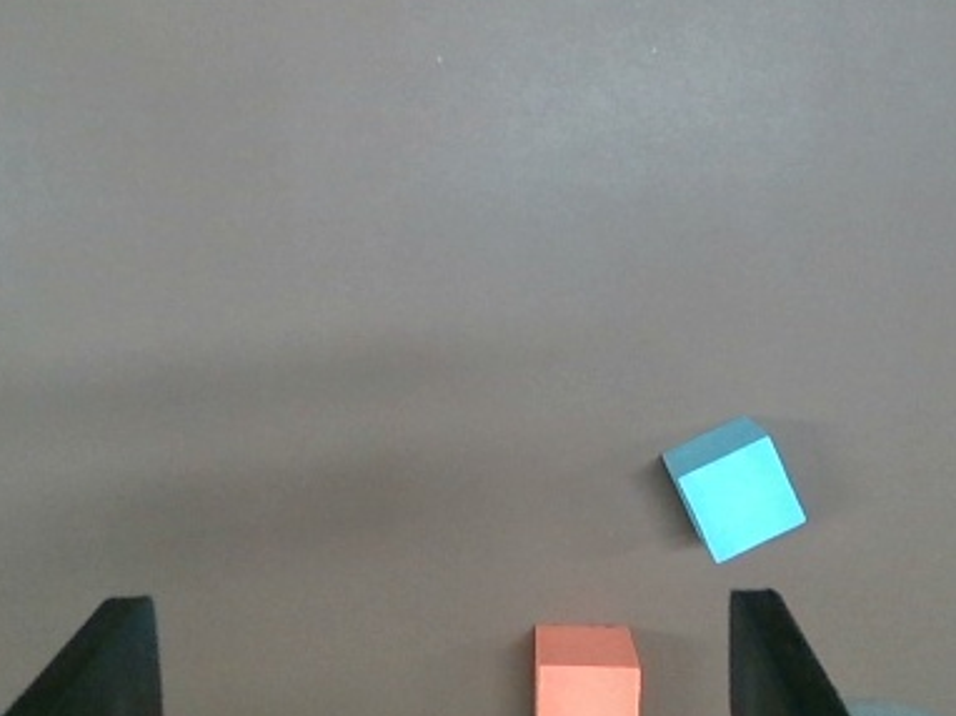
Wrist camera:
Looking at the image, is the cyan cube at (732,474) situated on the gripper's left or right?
Right, that's it.

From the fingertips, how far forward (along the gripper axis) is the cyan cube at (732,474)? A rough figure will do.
Around 0.40 m to go.

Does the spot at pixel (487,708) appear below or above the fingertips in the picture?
The spot at pixel (487,708) appears below the fingertips in the picture.

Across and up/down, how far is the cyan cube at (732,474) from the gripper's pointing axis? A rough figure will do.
Move the gripper 0.15 m to the right and 0.12 m down.

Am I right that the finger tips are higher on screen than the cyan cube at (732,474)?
No.

